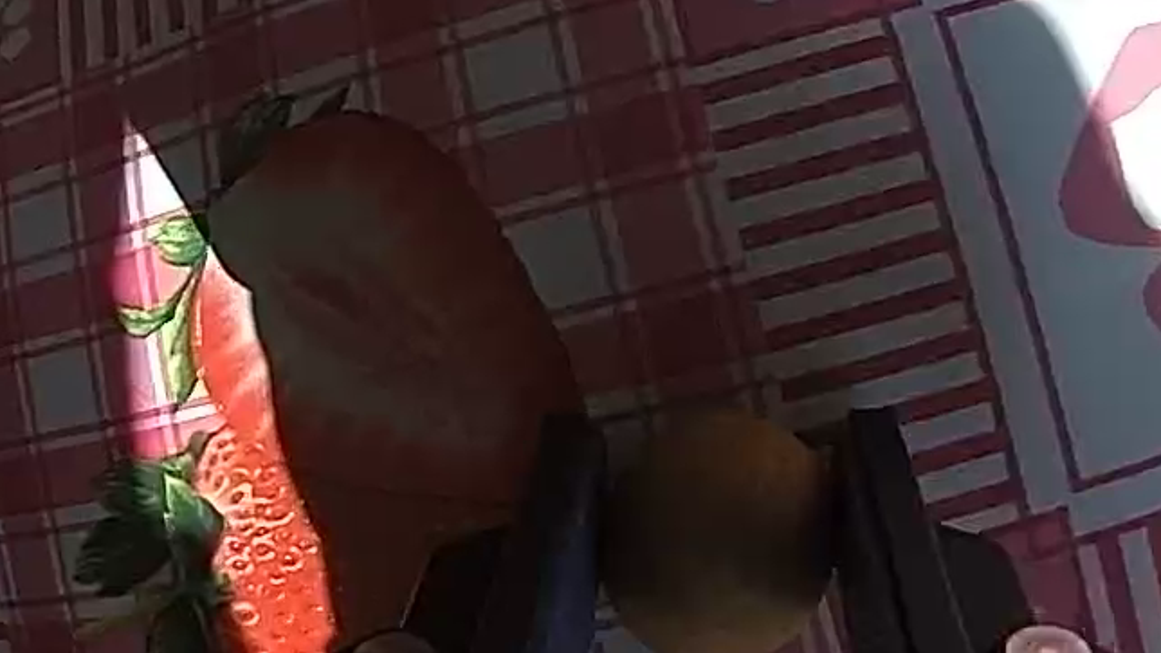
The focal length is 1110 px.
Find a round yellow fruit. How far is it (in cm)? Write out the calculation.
Location: (714, 538)
Edges: (627, 477), (817, 606)
Apparent size = √((817 - 627)² + (606 - 477)²) = 230 px
Physical size ≈ 2.3 cm
Depth = focal length · physical size / apparent size = 1110 · 2.3 / 230 = 11.1 cm
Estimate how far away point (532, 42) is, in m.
0.142
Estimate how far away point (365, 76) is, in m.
0.144
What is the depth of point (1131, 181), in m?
0.130
